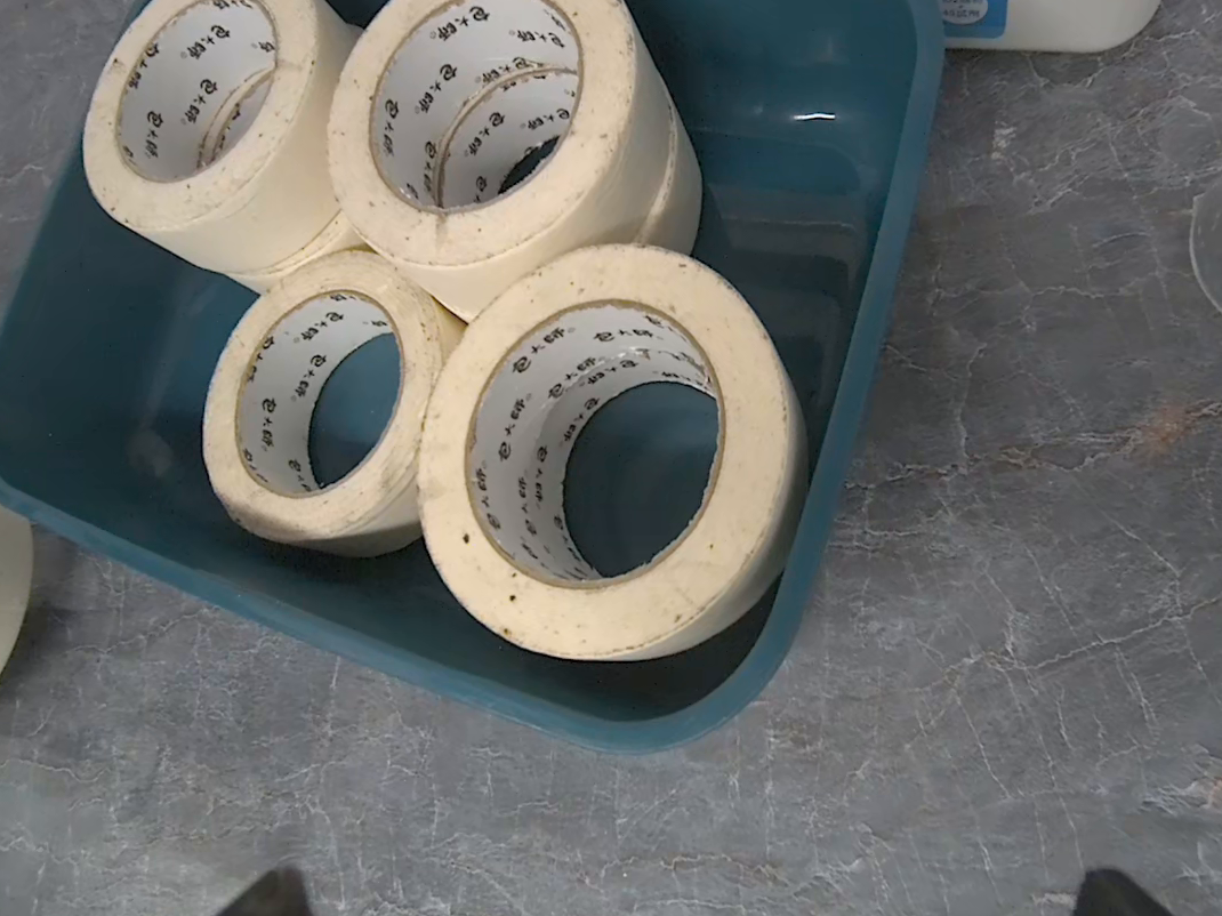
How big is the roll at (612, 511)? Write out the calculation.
Real size: about 11.3 cm
Endpoints: (612, 246), (612, 659)
Size in pixels = 659 - 246 = 413 px
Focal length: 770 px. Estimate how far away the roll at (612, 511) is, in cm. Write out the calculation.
Distance = focal length * real size / size in pixels = 770 * 11.3 / 413 = 21.1 cm
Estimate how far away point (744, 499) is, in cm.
20.4
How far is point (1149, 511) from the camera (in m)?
0.244
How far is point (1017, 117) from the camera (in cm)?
28.4
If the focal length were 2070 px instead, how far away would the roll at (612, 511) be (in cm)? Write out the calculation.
Distance = focal length * real size / size in pixels = 2070 * 11.3 / 413 = 56.6 cm
